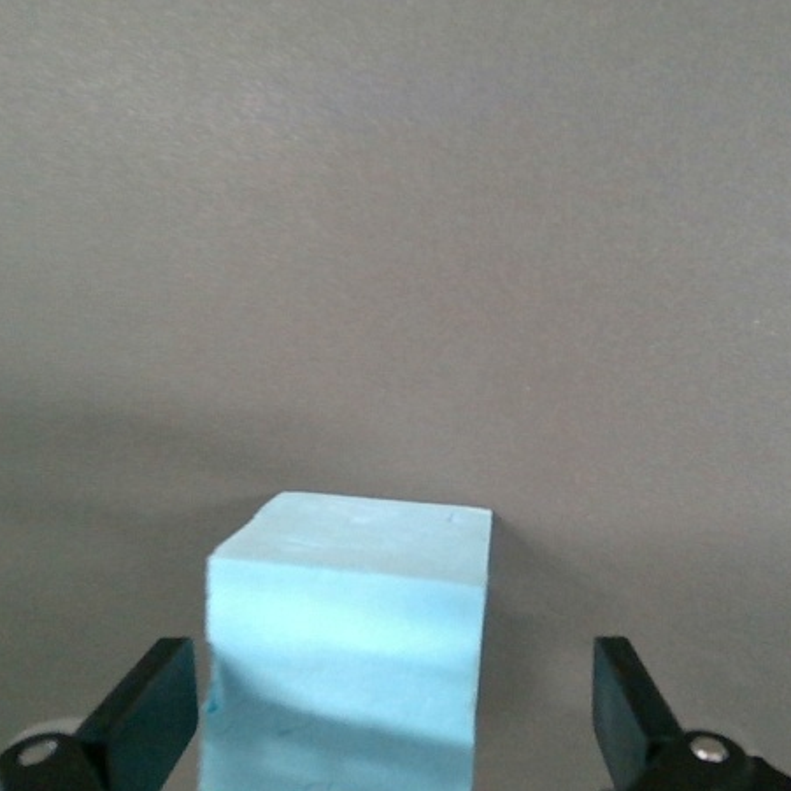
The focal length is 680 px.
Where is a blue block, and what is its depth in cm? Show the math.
Location: (344, 602)
Endpoints: (213, 652), (477, 672)
Apparent size = sqrt((477 - 213)^2 + (672 - 652)^2) = 265 px
Real size: about 5.4 cm
Depth = focal length * real size / apparent size = 680 * 5.4 / 265 = 13.9 cm
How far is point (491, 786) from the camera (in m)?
0.209
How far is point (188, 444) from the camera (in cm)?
20.0
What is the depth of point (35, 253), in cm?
19.4
